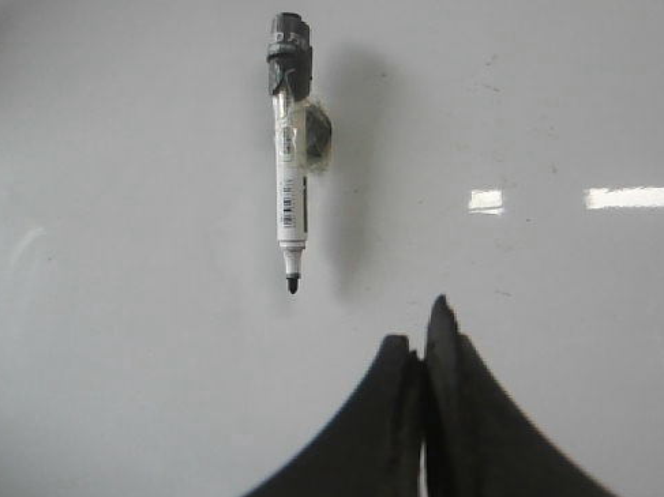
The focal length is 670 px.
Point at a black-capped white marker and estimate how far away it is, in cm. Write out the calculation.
Pixel: (289, 151)
Edge pixels: (289, 12), (289, 290)
Size in the image = 290 - 12 = 278 px
Actual size ≈ 13.6 cm
Depth = focal length * actual size / size in the image = 670 * 13.6 / 278 = 32.8 cm
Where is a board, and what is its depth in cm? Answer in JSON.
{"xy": [646, 56], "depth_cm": 35.6}
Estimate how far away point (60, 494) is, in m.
0.346
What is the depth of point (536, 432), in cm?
8.1
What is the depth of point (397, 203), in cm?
35.4
